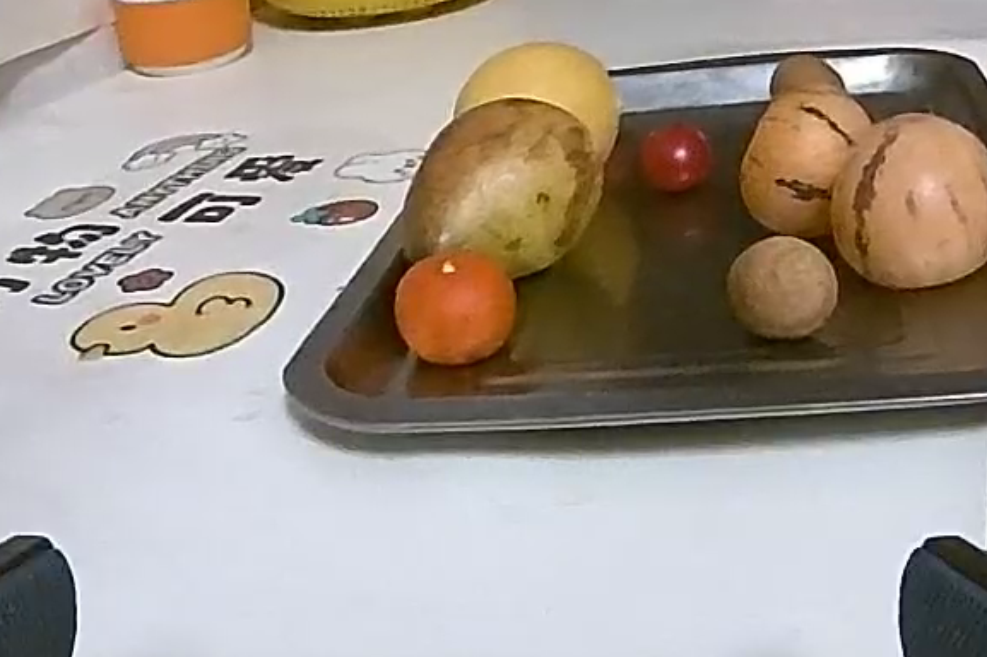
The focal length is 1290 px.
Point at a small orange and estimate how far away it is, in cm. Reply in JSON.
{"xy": [452, 307], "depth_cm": 33.4}
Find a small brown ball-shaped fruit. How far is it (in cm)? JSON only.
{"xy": [782, 290], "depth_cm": 31.5}
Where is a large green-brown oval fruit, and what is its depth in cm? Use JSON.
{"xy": [508, 187], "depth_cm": 36.5}
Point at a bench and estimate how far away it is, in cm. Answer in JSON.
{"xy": [474, 603], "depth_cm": 24.3}
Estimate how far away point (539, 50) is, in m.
0.45
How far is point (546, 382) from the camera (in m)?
0.32
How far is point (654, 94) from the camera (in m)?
0.54
